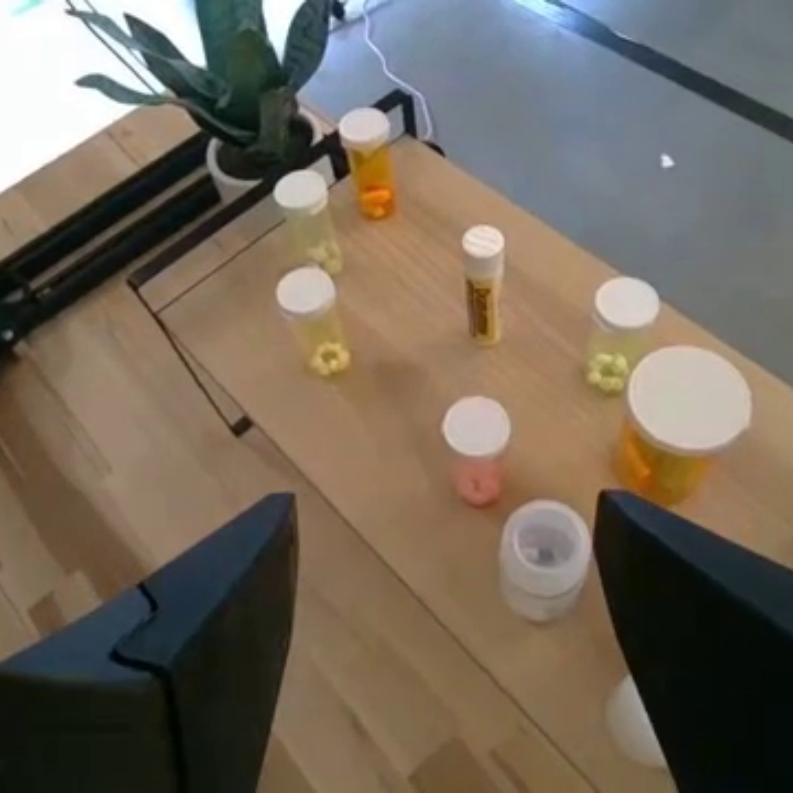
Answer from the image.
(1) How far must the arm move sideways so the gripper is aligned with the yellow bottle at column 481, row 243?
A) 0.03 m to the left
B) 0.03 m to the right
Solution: B
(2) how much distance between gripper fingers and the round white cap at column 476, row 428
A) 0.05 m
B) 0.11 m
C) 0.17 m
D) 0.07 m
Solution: C
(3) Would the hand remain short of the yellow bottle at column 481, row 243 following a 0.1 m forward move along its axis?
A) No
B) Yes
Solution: B
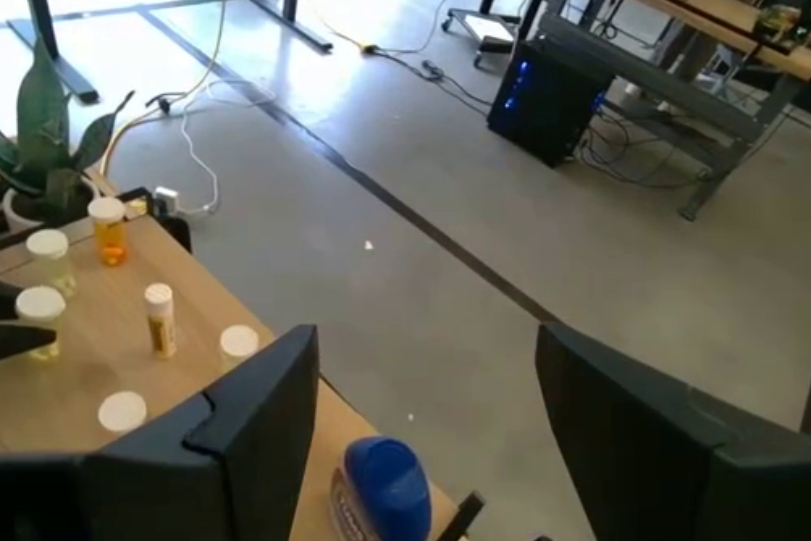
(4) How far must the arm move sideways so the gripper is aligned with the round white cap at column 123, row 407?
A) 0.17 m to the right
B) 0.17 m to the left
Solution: B
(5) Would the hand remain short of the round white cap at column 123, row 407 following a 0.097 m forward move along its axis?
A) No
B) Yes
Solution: B
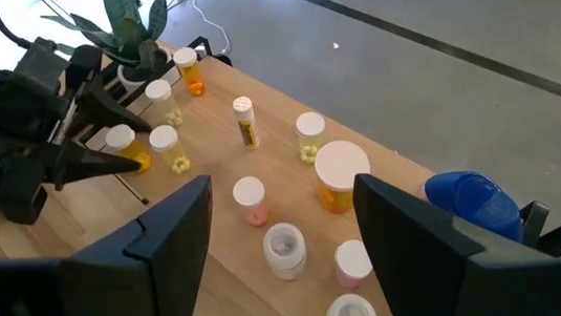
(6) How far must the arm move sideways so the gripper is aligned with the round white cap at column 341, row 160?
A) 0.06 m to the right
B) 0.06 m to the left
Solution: A
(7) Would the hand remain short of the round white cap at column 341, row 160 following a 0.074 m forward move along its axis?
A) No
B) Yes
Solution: B
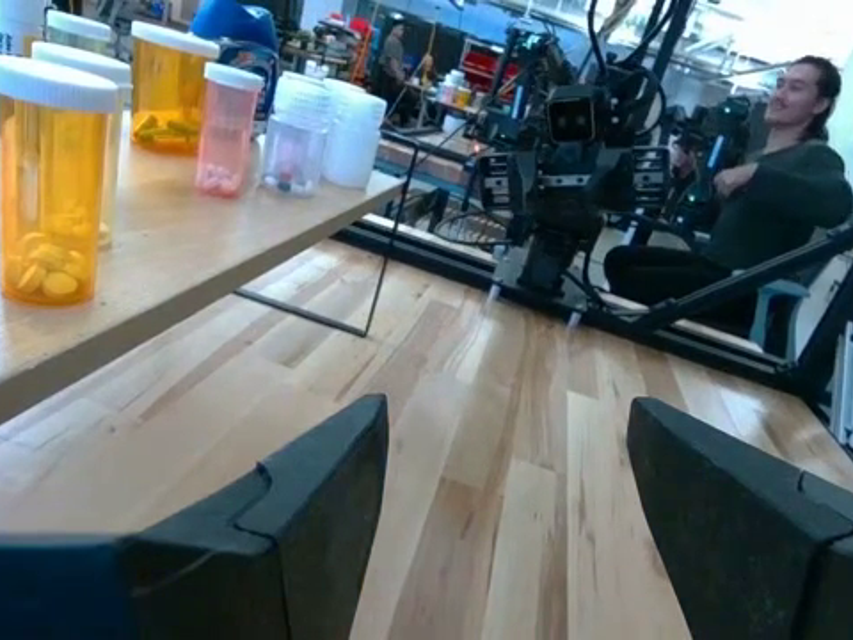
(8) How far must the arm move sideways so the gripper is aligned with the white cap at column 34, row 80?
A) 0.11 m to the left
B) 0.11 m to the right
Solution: A
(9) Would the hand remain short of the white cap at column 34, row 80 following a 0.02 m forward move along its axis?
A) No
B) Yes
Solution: B
